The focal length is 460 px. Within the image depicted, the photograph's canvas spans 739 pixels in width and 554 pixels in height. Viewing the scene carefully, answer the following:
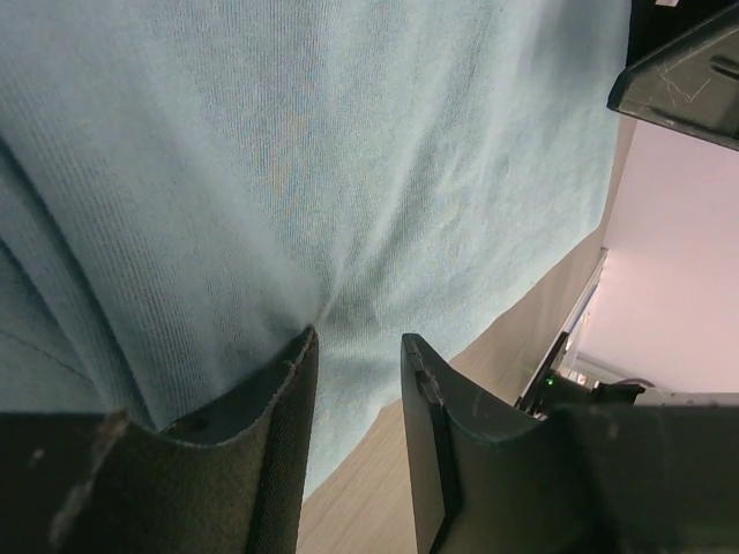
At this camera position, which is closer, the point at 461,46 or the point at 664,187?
the point at 461,46

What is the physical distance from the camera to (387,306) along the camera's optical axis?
0.564ft

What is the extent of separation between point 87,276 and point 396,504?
0.293m

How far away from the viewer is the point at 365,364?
6.97 inches

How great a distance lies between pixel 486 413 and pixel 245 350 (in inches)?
2.69

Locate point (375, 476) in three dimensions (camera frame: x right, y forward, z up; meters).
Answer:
(0.003, 0.264, -0.115)

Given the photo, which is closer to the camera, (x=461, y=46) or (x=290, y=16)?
(x=290, y=16)

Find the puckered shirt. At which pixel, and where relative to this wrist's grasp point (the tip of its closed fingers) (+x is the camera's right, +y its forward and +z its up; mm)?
(346, 150), offset (-3, -23, 54)

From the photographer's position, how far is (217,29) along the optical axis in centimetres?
8.5

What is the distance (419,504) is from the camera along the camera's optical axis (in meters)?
0.099

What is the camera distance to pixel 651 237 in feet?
2.434

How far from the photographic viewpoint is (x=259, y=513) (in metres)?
0.064

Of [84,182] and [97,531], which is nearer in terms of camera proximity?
[97,531]

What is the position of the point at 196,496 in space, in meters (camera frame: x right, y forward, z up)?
(-0.019, 0.049, -0.024)

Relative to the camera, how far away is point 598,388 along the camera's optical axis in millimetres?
613

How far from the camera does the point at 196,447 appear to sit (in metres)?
0.043

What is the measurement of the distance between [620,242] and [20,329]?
0.864 m

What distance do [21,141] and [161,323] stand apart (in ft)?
0.137
